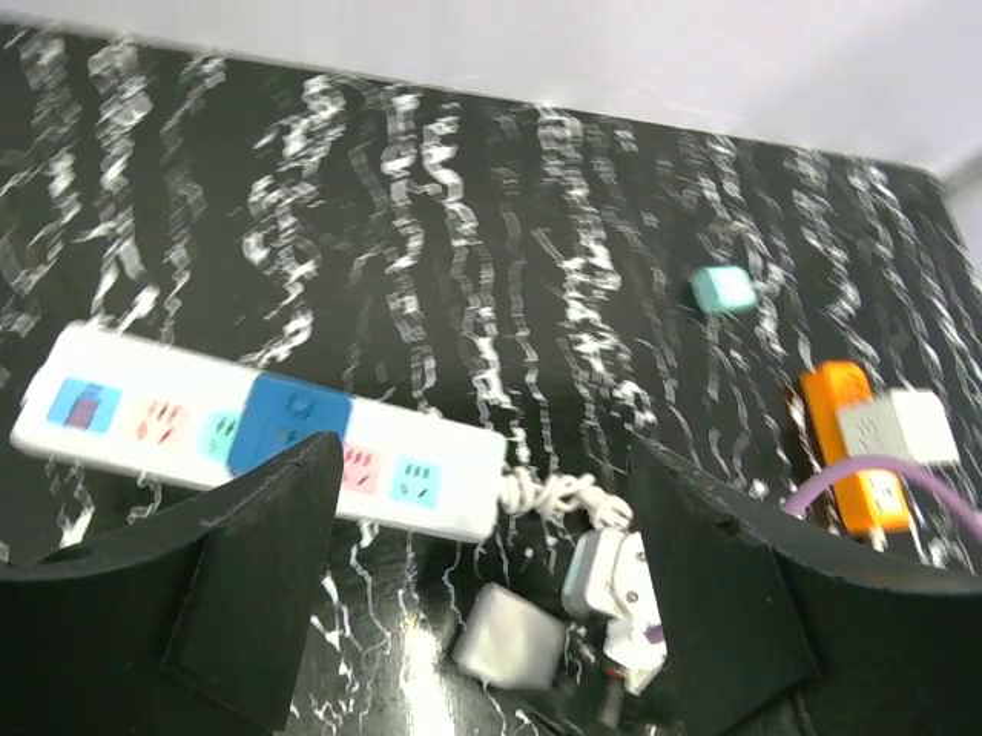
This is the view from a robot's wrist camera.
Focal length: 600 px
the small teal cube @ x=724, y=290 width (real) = 5.7 cm
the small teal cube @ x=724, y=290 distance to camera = 57.8 cm
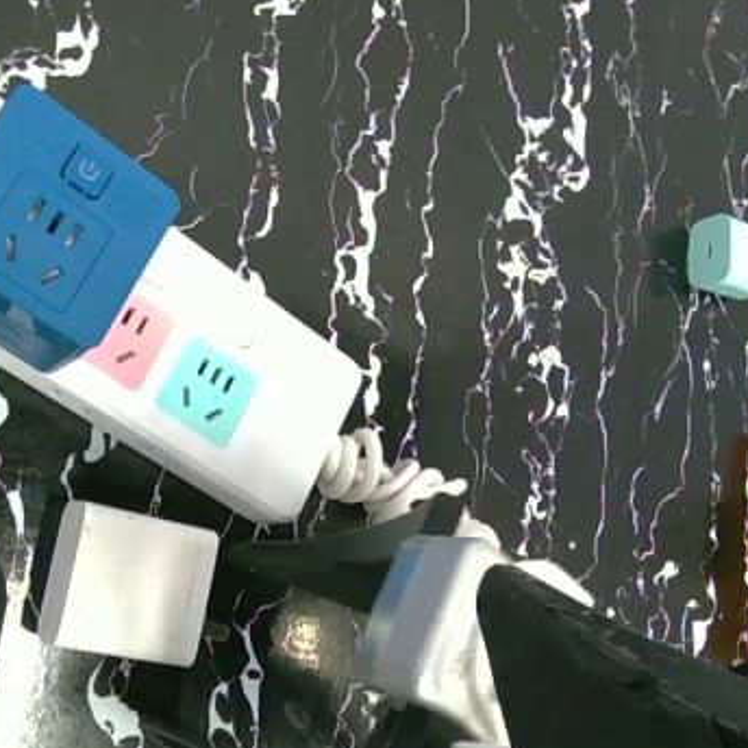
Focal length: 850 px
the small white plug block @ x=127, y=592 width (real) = 6.1 cm
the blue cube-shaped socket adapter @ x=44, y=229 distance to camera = 24.6 cm
